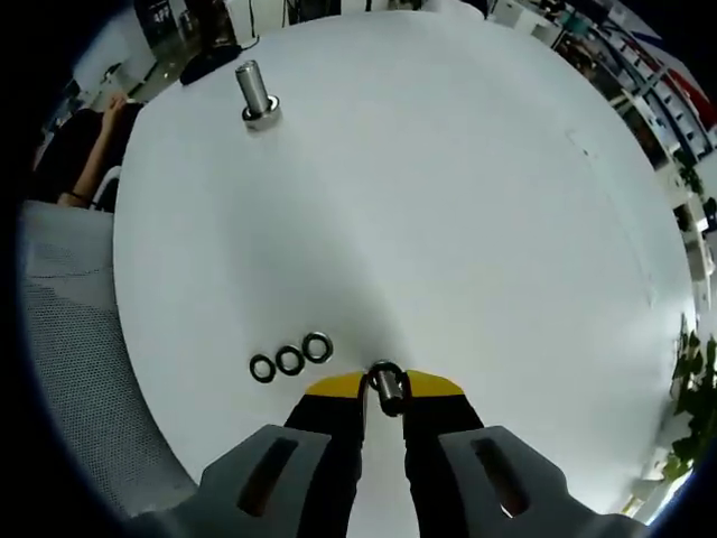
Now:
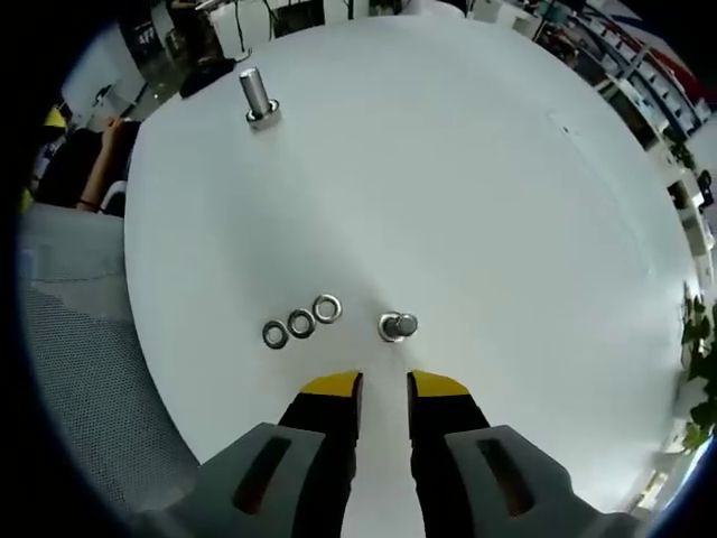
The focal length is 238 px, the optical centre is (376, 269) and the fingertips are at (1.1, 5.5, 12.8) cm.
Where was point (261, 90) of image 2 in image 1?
[260, 86]
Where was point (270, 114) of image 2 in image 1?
[269, 113]
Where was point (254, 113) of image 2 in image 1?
[252, 111]
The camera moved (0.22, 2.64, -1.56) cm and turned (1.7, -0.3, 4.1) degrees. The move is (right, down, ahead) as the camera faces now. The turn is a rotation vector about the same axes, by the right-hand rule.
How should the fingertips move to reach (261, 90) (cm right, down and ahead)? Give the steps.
In image 1: (260, 86)
Lens distortion: too large to triangulate
Depth ≈ 15.2 cm
Right of the camera ≈ -10.5 cm
Down from the camera ≈ -16.4 cm
From the fingertips = (right, down, depth) - fingertips = (-10.5, -16.4, 15.2) - (1.1, 5.5, 12.8) = (-11.6, -21.9, 2.4) cm
Between the fingers? no
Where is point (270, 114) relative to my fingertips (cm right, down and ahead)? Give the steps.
In image 1: (269, 113)
Lens distortion: too large to triangulate
Depth ≈ 17.8 cm
Right of the camera ≈ -10.2 cm
Down from the camera ≈ -14.9 cm
From the fingertips = (right, down, depth) - fingertips = (-10.2, -14.9, 17.8) - (1.1, 5.5, 12.8) = (-11.3, -20.4, 5.0) cm
Between the fingers? no
